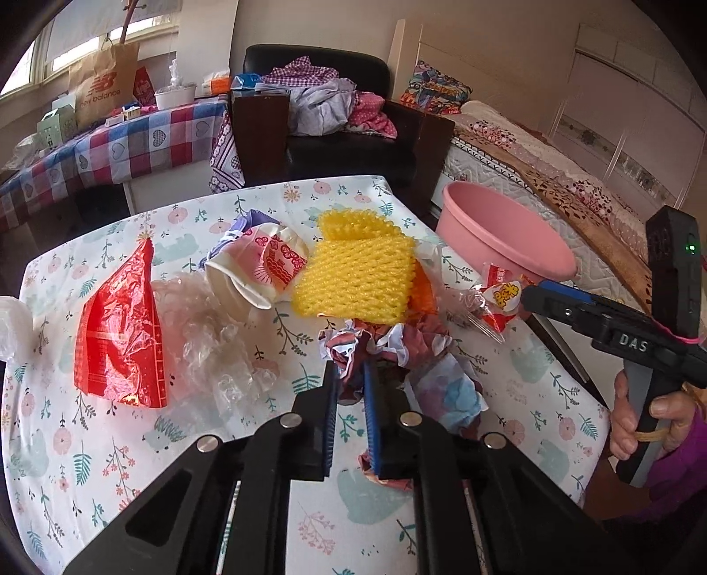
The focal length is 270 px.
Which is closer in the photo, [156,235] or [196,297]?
[196,297]

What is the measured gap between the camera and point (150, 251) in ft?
0.373

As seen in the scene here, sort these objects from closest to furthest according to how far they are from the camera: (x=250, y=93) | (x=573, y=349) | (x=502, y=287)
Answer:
(x=502, y=287) → (x=250, y=93) → (x=573, y=349)

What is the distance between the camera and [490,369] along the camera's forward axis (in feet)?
0.642

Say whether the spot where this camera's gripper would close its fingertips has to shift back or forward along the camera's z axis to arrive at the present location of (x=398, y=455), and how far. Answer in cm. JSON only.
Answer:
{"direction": "back", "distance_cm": 6.3}

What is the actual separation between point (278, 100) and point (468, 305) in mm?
838

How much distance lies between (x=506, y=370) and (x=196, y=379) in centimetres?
22.4

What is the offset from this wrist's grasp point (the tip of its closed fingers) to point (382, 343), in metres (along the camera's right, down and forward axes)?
(0.016, -0.013, 0.004)

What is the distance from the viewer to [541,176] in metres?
0.834

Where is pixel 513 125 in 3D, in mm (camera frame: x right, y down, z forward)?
(885, -956, 1061)

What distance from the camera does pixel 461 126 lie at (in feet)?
3.676

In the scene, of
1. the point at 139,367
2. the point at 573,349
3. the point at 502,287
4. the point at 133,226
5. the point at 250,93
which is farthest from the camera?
the point at 573,349

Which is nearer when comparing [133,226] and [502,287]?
[502,287]

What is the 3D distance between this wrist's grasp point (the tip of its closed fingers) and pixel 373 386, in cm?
3.3

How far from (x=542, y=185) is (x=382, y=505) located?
1.081 metres

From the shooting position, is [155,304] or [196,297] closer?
[155,304]

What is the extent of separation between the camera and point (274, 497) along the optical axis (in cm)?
4.7

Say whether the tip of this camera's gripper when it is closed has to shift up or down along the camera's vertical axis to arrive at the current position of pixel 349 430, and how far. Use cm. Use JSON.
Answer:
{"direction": "down", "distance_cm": 4.3}

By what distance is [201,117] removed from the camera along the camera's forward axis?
0.614 metres

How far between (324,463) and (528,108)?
2901 mm

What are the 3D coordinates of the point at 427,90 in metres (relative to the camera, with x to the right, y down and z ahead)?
(0.443, -1.222, 1.187)

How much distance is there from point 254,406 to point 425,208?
132.4 centimetres

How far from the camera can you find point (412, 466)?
0.213 ft

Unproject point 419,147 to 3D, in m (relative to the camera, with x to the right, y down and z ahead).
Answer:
(0.288, -0.649, 1.001)

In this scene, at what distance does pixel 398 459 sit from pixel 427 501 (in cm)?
2.0

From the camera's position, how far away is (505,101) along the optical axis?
4.908 ft

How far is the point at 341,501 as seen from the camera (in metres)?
0.119
